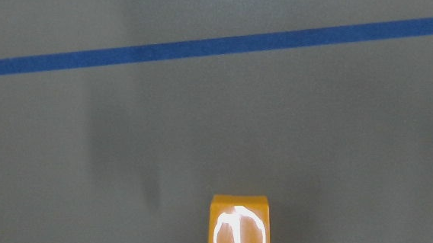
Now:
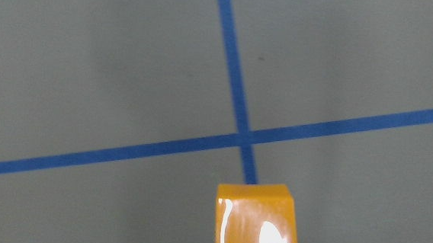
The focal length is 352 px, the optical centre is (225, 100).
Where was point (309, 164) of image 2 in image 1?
[27, 108]
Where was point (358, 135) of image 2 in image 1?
[84, 74]
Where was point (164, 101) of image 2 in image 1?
out of view
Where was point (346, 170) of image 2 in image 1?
[69, 116]
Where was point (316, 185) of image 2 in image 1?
[34, 133]
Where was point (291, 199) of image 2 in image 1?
moved
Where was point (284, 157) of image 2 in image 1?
out of view
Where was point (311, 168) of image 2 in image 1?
[29, 113]
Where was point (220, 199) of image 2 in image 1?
moved
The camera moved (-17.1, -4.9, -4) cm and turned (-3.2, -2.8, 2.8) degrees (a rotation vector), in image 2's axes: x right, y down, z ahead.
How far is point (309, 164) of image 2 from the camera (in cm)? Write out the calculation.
In image 1: (27, 108)
Lens distortion: small
With the camera's turn undone = (27, 108) rotated by (3.2, 2.8, -2.8) degrees = (49, 97)
Disparity in x = 49 − 309 = -260 px
Pixels from centre = 49 − 225 = -176 px
Depth = (focal length × move right − pixels from centre × move ahead) / disparity = (352 × (-17.1) − (-176) × (-4)) / (-260) = (-6019.2 − 704) / (-260) = -6723.2 / (-260) = 25.9 cm
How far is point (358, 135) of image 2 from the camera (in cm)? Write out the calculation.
In image 1: (84, 74)
Lens distortion: small
With the camera's turn undone = (84, 74) rotated by (3.2, 2.8, -2.8) degrees = (101, 61)
Disparity in x = 101 − 358 = -257 px
Pixels from centre = 101 − 225 = -124 px
Depth = (focal length × move right − pixels from centre × move ahead) / disparity = (352 × (-17.1) − (-124) × (-4)) / (-257) = (-6019.2 − 496) / (-257) = -6515.2 / (-257) = 25.4 cm
